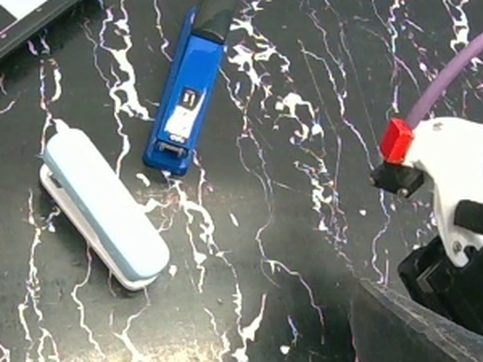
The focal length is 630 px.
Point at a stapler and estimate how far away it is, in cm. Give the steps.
Position in the image: (78, 177)
Edges: (49, 141), (155, 276)
Size in the image = √((155 − 49)² + (276 − 141)²) = 172 px
True size ≈ 10.4 cm
Distance from the camera = focal length × true size ÷ size in the image = 630 × 10.4 ÷ 172 = 38.1 cm
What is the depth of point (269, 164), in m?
0.47
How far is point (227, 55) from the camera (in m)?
0.50
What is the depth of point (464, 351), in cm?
9.8
